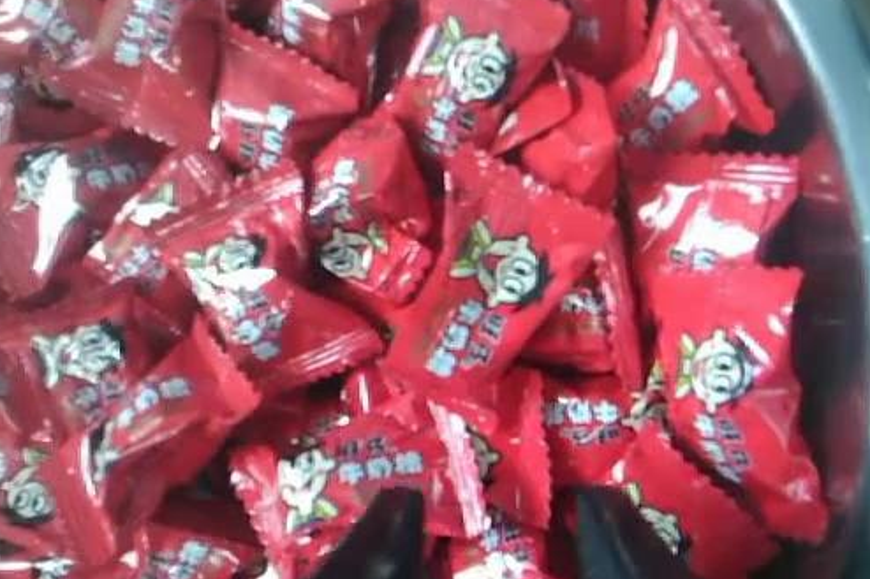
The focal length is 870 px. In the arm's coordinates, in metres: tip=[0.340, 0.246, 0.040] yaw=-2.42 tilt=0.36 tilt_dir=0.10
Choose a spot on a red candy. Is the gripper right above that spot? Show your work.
Red candy: pixel (728, 317)
Going straight down, the gripper lands at: (557, 468)
Offset right in the picture ≈ 0.028 m
Offset up in the picture ≈ 0.030 m
Picture right, in the arm's axes = (cos(yaw), sin(yaw)) = (cos(-2.42), sin(-2.42)) = (-0.751, -0.661)
Picture up, in the arm's axes = (-sin(yaw), cos(yaw)) = (0.661, -0.751)
Move = offset right · picture right + offset up · picture up = 0.028 · (-0.751, -0.661) + 0.030 · (0.661, -0.751) = (-0.001, -0.041) m
New position = tip + move = (0.340, 0.246) + (-0.001, -0.041) = (0.339, 0.205) m
Distance to move = √((-0.001)² + (-0.041)²) = 0.041 m
Lined up (within 0.02 m)? 0.041 ≥ 0.02, so no
